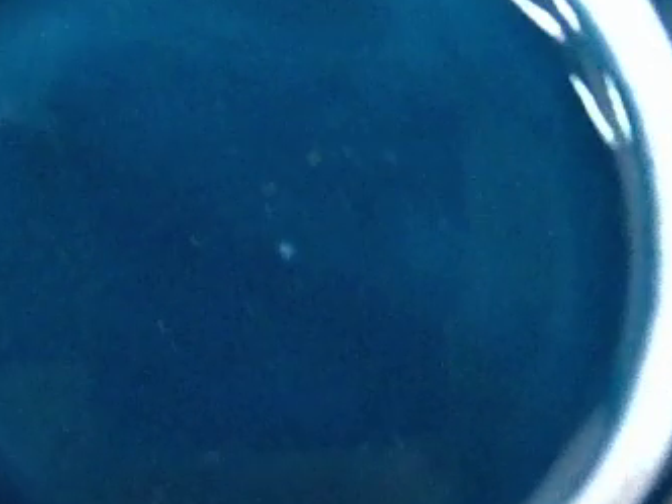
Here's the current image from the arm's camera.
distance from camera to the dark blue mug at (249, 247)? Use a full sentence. The camera is separated from the dark blue mug at (249, 247) by 6.3 centimeters.
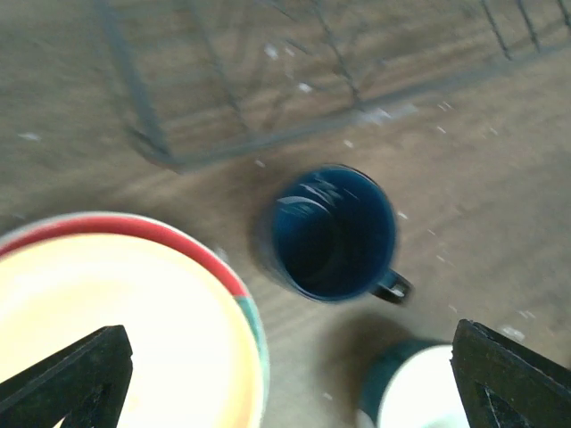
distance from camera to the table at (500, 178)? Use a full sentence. The camera is separated from the table at (500, 178) by 37.5 centimeters.
